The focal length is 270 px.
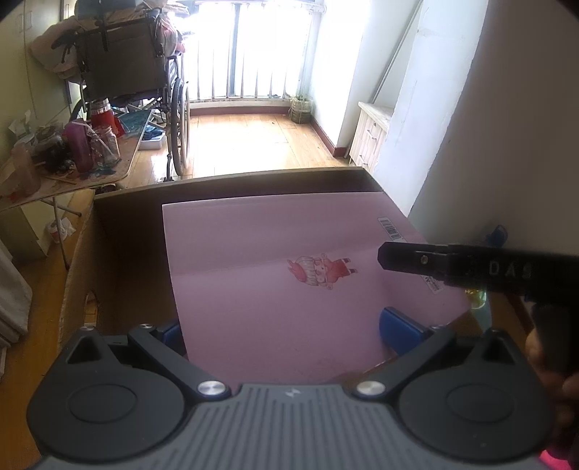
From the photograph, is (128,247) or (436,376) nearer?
(436,376)

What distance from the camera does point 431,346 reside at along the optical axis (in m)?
0.078

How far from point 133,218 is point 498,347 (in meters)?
0.357

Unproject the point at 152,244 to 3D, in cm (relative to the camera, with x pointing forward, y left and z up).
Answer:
(32.9, 18.7, 0.4)

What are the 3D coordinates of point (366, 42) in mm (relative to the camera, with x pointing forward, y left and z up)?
(1181, -408, 1157)

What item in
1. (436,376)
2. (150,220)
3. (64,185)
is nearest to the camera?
(436,376)

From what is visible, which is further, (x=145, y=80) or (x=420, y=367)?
(x=145, y=80)

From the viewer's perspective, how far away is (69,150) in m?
0.598

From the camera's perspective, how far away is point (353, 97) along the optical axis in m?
1.449

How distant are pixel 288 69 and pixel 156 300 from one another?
2.218 meters

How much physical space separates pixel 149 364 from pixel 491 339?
0.379 ft

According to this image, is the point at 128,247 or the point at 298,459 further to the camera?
the point at 128,247

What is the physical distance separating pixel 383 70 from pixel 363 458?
1757mm

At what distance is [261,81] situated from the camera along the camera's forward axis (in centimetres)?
195.3

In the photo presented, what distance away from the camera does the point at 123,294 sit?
0.299 metres

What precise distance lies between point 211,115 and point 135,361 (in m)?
2.345

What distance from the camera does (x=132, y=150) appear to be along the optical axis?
0.732 metres

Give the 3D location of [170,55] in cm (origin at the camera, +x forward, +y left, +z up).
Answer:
(93.4, 57.1, 89.2)

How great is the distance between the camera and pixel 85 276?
0.227 meters

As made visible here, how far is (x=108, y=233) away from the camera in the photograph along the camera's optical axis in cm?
29.4

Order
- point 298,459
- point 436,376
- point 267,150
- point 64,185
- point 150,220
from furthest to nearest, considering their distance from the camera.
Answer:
point 267,150, point 64,185, point 150,220, point 436,376, point 298,459

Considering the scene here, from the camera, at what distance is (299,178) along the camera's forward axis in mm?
335

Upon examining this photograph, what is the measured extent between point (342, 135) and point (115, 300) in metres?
1.663
